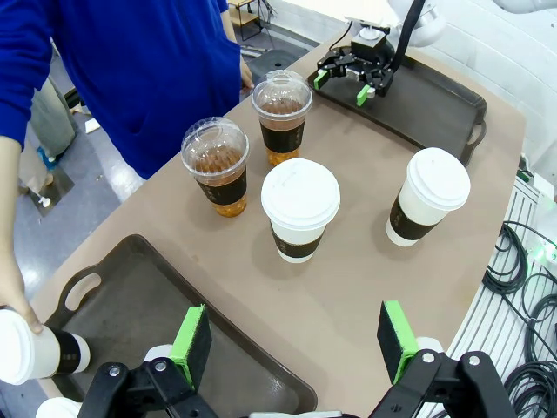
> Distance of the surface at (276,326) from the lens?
438mm
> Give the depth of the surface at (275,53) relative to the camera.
1618mm
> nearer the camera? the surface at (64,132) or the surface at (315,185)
the surface at (315,185)
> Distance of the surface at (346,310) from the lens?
447mm
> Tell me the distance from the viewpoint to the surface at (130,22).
429mm
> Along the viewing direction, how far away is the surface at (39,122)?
1454mm
